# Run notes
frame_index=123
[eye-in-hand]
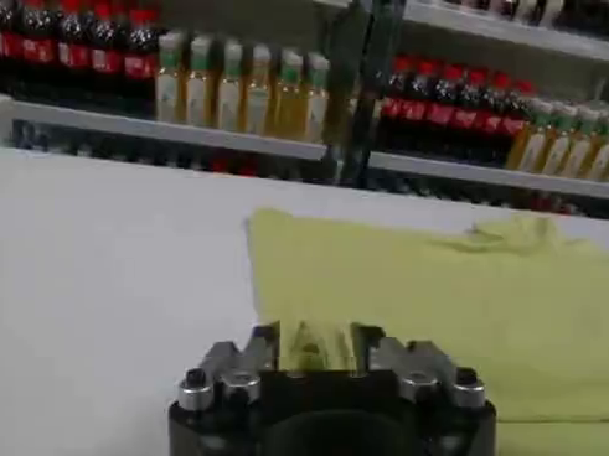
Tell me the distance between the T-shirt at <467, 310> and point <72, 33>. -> 97.9 centimetres
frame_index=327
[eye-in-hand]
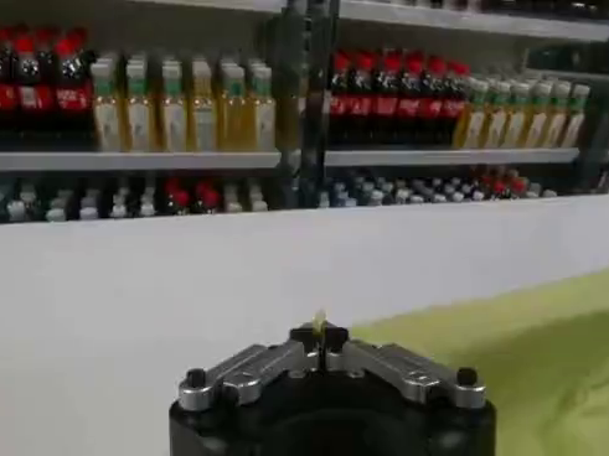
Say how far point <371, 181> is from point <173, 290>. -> 103.4 centimetres
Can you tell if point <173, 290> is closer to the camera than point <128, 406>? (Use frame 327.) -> No
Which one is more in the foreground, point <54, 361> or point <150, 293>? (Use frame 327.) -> Point <54, 361>
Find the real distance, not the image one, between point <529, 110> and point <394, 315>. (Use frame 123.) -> 104.2 centimetres
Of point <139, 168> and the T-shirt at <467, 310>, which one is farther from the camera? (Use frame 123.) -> Point <139, 168>
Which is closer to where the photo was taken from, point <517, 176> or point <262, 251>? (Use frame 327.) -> Point <262, 251>
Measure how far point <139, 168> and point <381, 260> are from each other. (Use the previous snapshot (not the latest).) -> 31.3 centimetres
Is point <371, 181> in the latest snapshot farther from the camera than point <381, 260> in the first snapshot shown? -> Yes
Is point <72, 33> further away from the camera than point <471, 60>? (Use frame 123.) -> No
